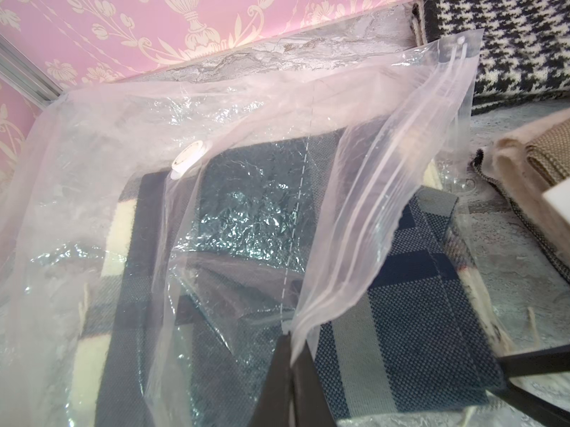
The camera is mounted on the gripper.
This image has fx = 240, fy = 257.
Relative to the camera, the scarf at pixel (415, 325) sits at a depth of 0.17 m.
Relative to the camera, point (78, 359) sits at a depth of 0.25 m.
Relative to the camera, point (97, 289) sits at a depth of 0.28 m.
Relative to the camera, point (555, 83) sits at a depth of 0.24 m.
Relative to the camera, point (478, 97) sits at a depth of 0.26 m.
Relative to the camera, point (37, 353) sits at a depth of 0.27 m.
